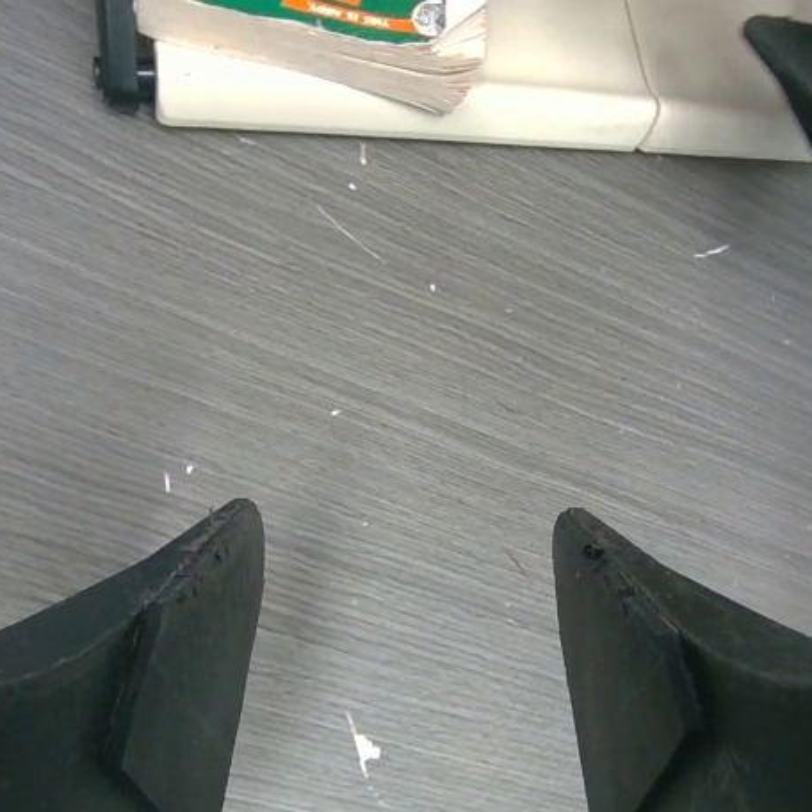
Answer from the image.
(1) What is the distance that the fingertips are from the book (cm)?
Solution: 21.4 cm
